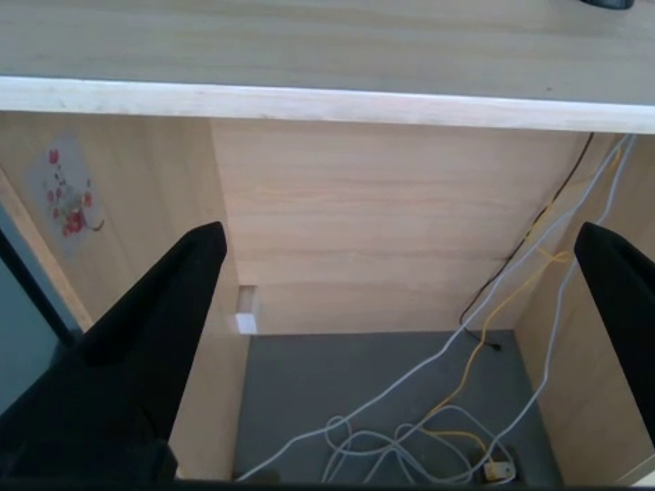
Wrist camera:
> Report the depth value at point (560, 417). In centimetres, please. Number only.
99.2
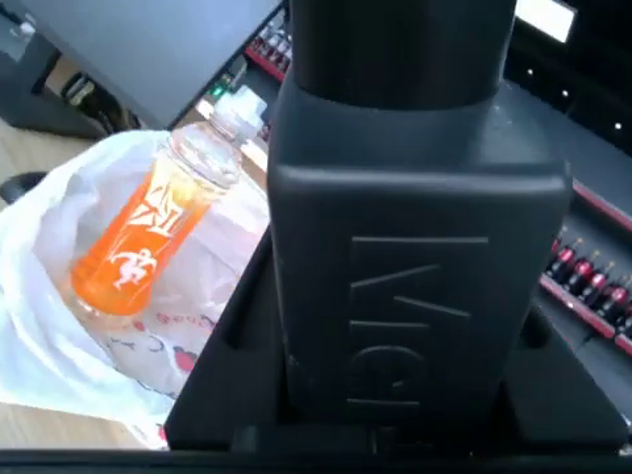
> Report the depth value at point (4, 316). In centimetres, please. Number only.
29.0
